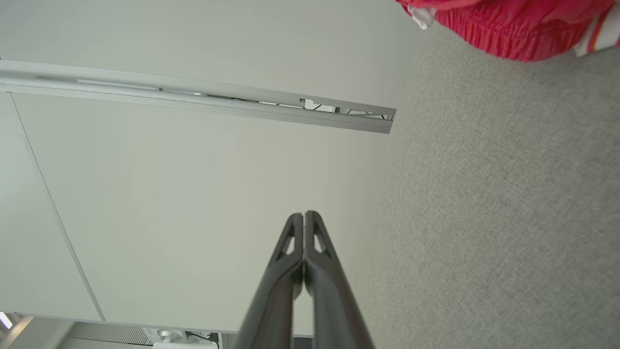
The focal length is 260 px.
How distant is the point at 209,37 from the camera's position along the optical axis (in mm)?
620

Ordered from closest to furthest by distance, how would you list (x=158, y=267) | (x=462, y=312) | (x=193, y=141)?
(x=462, y=312) → (x=193, y=141) → (x=158, y=267)

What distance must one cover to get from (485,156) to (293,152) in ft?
1.902

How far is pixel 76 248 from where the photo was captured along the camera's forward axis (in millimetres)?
842

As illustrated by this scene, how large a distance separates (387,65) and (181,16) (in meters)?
0.487

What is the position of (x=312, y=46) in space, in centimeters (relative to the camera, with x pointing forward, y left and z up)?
(63.6, -0.4, 30.0)

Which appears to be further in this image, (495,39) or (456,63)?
(456,63)

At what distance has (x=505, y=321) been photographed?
6.20 inches

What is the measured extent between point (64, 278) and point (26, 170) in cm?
47.4

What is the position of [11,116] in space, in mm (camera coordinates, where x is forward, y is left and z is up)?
(639, 789, 158)

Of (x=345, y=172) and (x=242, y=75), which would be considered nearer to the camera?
(x=242, y=75)

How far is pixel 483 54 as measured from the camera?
21.7cm

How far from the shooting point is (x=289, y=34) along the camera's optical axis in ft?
2.050

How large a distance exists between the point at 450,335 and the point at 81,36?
0.881 m

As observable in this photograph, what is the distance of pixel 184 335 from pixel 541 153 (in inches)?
68.45

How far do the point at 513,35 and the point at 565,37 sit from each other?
25mm

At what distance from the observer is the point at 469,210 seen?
202 millimetres

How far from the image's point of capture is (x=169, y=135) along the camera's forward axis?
2.274 feet

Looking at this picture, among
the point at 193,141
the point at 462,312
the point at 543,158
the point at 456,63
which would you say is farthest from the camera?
the point at 193,141

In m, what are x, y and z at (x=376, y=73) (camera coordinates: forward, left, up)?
(0.666, -0.161, 0.247)

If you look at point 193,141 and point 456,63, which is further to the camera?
point 193,141

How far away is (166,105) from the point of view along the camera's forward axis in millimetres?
657

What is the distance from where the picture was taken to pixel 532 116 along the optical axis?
0.164 meters
